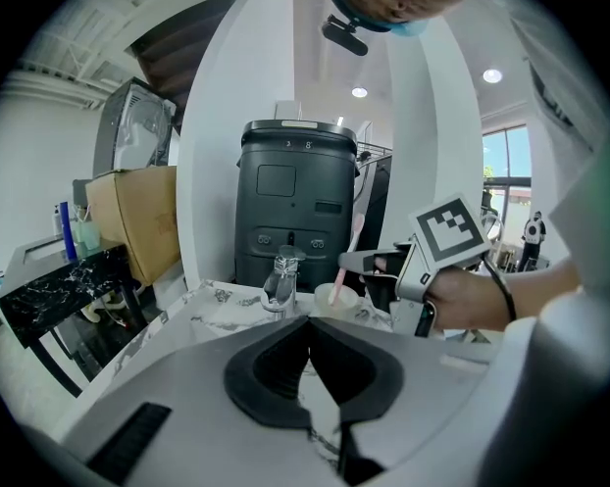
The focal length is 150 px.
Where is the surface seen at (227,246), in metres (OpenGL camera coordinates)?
(-0.461, -0.017, -0.816)

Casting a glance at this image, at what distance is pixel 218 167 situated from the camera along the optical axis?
2.065 feet

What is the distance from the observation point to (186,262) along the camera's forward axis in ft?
1.907

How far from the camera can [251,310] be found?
315mm

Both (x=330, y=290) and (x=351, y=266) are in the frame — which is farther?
(x=330, y=290)

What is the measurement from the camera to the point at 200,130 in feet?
1.463

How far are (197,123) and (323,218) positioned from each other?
2.184 ft

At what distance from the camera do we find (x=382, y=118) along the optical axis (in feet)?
14.233

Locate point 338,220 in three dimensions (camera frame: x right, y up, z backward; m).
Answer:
(0.146, 0.098, -0.628)

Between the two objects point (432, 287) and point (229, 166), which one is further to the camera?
point (229, 166)

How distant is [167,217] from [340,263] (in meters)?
0.728

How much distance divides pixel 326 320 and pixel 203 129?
784 mm

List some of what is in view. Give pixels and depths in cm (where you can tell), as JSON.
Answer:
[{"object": "tall dark grey appliance", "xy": [295, 209], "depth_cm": 59.3}, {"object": "faucet", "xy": [281, 279], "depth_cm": 21.3}, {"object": "cardboard box", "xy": [134, 215]}]

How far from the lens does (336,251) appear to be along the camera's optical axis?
0.663 metres

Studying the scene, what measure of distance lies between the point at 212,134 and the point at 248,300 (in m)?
0.728

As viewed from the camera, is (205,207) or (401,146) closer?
(401,146)

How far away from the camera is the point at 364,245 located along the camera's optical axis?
0.858 meters

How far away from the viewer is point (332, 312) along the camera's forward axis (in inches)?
8.97
